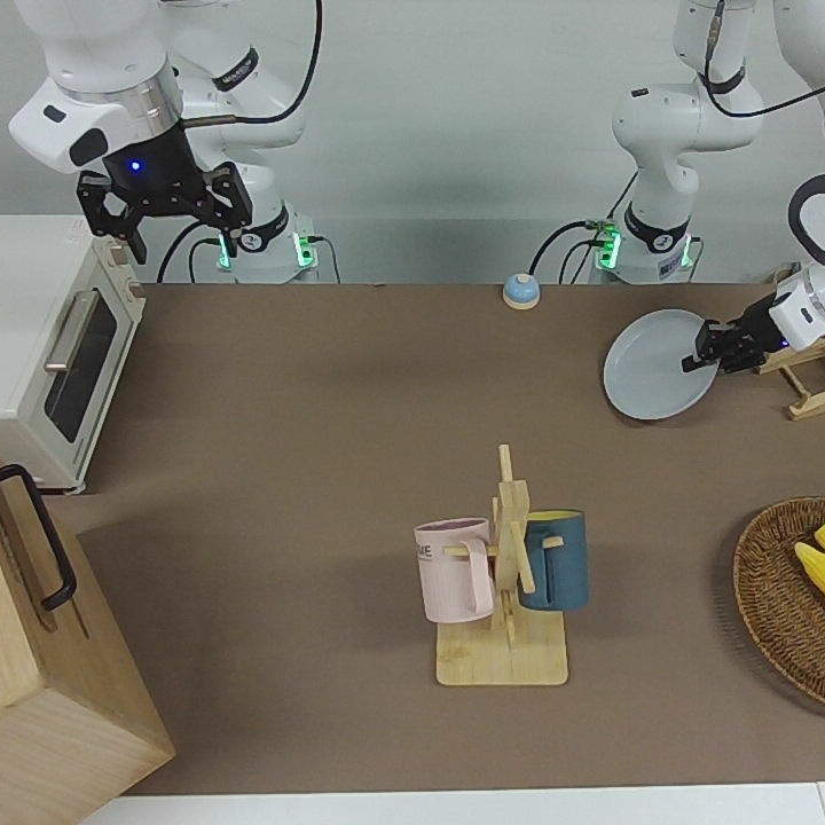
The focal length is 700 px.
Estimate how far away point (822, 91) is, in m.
0.90
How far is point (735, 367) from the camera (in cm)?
105.1
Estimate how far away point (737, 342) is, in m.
0.99
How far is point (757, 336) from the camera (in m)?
0.95
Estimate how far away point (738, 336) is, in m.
0.98
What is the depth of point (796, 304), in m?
0.89
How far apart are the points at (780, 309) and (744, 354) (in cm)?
14.1
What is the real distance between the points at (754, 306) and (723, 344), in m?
0.07
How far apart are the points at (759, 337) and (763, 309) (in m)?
0.04
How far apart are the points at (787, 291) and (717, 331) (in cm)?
11.1
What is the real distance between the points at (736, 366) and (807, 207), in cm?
26.2
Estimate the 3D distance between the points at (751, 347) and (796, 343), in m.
0.12
